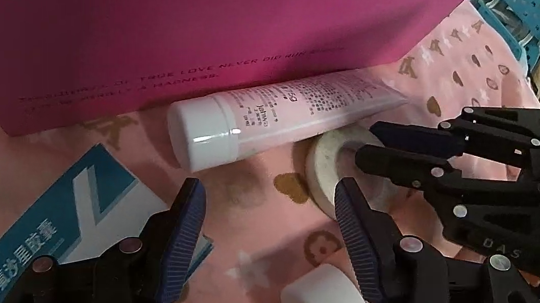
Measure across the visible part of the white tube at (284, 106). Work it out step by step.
Physical size ≈ 2.9 cm
Endpoints: (279, 84), (293, 141)
Size in pixels = √((293 − 279)² + (141 − 84)²) = 59 px
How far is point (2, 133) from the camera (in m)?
0.113
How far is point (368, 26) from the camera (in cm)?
17.1
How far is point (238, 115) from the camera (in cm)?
13.3
